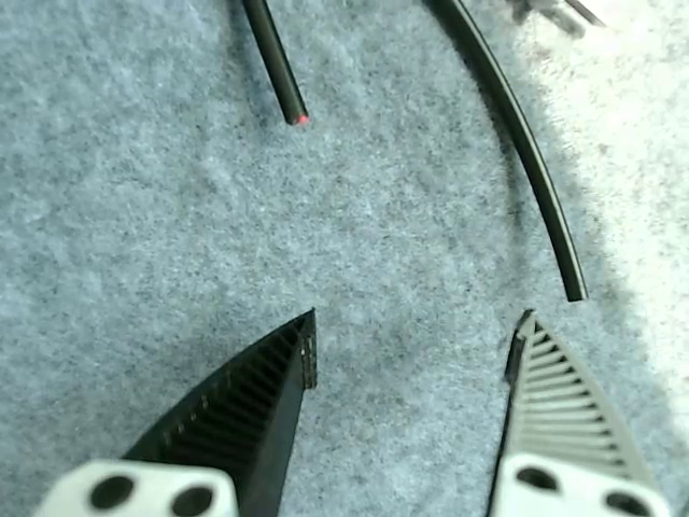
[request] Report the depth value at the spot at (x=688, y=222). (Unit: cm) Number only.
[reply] 14.8
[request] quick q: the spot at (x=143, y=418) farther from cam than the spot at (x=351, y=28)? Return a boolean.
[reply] true
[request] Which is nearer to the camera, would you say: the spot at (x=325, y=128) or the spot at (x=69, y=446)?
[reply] spot at (x=325, y=128)
